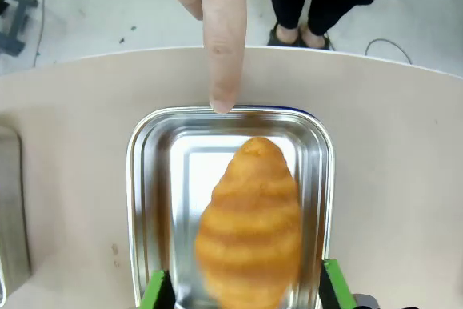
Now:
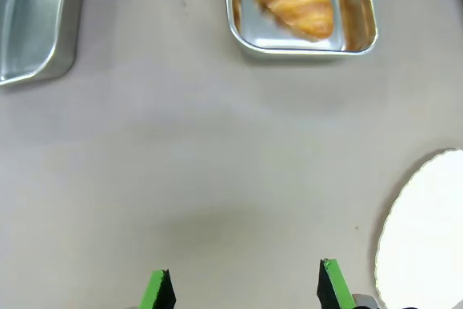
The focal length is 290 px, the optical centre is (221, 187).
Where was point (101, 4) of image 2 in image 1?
[42, 222]
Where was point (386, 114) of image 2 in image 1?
out of view
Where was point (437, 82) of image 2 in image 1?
out of view
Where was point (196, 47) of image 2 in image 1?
[131, 296]
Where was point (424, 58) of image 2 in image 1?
[394, 303]
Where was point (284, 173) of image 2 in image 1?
out of view
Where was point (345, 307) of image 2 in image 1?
on the gripper
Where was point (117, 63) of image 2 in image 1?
[65, 289]
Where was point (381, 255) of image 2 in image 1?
out of view
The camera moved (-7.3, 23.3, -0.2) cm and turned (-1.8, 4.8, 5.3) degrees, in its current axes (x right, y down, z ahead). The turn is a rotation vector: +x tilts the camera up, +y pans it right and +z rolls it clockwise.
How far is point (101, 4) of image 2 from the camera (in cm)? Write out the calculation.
Same point in image 1: (42, 222)
Lens distortion: too large to triangulate
Depth ≈ 23.9 cm
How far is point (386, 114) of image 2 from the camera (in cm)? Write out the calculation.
Same point in image 1: out of view, so can't triangulate
Depth ≈ 25.7 cm
